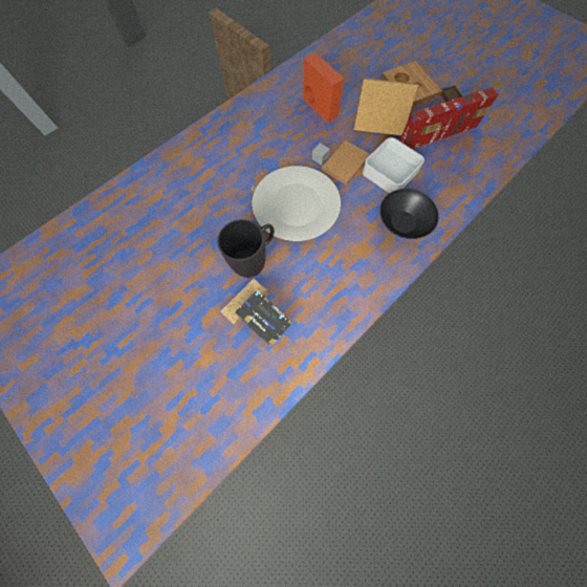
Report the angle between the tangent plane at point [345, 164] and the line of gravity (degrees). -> 90 degrees
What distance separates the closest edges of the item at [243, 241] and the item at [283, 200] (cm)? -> 2 cm
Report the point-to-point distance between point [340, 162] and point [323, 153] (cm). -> 5 cm
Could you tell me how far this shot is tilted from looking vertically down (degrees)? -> 19 degrees
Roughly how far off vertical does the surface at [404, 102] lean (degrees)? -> 28 degrees
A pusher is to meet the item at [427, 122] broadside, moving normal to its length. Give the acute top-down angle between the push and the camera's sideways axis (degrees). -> 69 degrees
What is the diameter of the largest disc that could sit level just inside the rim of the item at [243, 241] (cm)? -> 9 cm
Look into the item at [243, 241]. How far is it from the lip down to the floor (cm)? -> 10 cm
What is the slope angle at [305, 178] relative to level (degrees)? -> 15 degrees
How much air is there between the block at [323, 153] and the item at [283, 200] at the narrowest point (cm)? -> 3 cm
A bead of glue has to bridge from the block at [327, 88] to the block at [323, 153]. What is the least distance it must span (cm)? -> 10 cm
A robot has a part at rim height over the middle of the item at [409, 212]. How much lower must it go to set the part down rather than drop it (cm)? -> 4 cm
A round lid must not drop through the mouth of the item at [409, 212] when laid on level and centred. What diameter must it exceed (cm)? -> 13 cm
